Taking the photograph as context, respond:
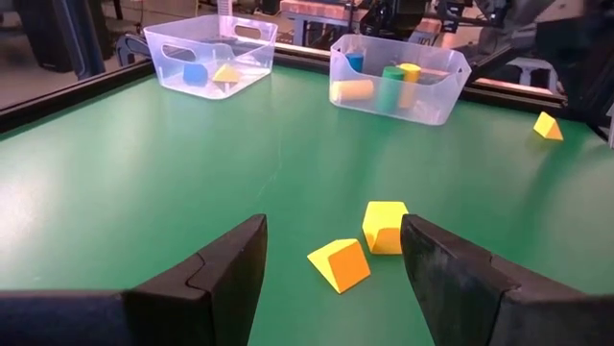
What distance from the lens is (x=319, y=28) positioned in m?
1.675

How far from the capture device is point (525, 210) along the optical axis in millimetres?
310

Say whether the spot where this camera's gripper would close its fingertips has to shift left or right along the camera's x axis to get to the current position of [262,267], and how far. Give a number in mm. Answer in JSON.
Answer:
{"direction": "left", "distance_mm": 25}

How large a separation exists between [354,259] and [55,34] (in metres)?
3.520

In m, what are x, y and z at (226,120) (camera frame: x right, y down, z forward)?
(-0.111, -0.075, 0.416)

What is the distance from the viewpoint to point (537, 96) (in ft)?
1.802

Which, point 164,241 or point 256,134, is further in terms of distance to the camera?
point 256,134

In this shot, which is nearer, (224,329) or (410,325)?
(224,329)

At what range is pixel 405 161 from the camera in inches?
14.53

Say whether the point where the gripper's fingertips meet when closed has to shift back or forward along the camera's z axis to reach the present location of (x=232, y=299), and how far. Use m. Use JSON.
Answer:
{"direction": "back", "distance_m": 0.040}

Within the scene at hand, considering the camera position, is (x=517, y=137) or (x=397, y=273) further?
(x=517, y=137)

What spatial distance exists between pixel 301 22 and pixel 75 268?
1639 millimetres

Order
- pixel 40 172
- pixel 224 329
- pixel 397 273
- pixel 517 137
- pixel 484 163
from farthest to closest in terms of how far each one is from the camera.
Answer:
pixel 517 137
pixel 484 163
pixel 40 172
pixel 397 273
pixel 224 329

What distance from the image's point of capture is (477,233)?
0.279 meters

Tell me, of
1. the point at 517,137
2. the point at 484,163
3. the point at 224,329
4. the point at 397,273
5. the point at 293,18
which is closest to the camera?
the point at 224,329

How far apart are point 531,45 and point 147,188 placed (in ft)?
1.490

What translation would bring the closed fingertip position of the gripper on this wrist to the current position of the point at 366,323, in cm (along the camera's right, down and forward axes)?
(2.7, 7.6, 9.1)

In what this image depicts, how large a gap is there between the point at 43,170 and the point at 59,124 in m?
0.105

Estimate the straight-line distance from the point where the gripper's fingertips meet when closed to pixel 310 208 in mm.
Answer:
179

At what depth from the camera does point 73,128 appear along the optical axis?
0.369 metres

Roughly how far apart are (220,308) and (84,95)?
0.507 meters

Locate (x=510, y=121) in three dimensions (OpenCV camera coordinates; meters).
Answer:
(0.323, -0.088, 0.495)

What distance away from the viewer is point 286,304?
8.17 inches

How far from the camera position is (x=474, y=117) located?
0.493m

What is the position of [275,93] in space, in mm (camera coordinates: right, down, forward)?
(-55, -136, 510)

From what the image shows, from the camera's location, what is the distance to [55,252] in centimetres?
22.5

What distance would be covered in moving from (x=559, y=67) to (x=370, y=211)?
0.326 meters
